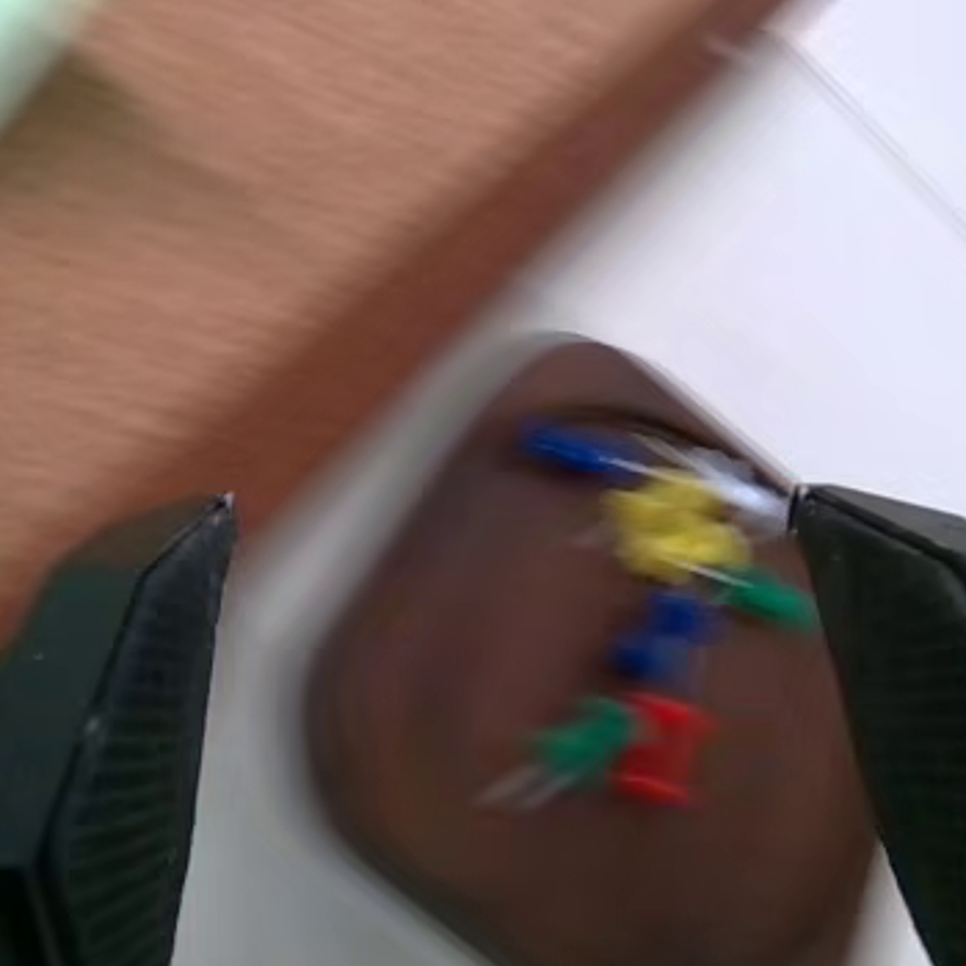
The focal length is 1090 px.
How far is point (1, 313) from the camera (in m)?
0.137
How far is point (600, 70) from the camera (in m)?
0.209
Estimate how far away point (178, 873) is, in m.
0.082
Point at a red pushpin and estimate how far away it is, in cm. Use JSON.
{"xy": [658, 760], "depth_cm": 15.2}
